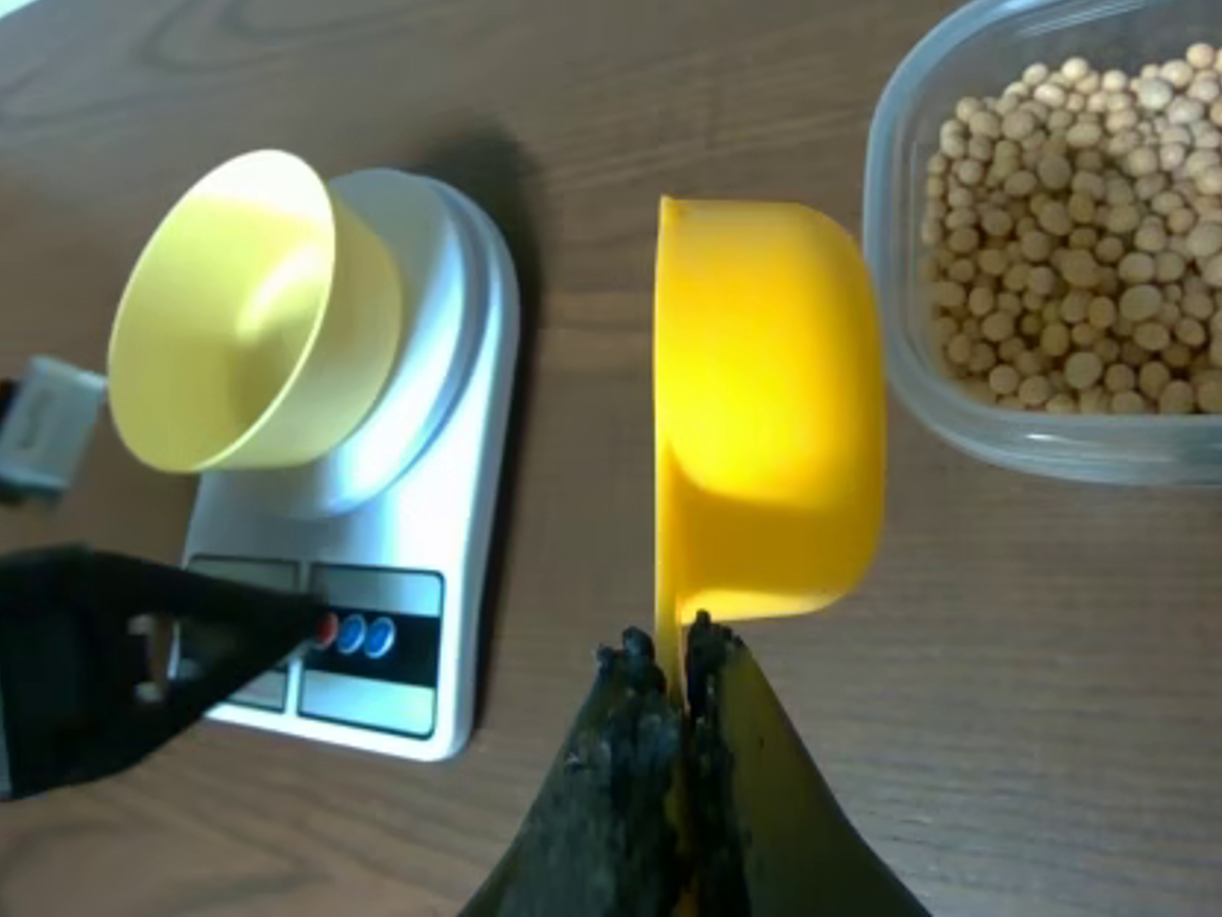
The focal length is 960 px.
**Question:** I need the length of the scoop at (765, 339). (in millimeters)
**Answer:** 47 millimeters

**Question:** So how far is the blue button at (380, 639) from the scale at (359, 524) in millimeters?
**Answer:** 43 millimeters

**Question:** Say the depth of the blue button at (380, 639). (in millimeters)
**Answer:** 332 millimeters

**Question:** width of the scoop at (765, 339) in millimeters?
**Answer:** 26 millimeters

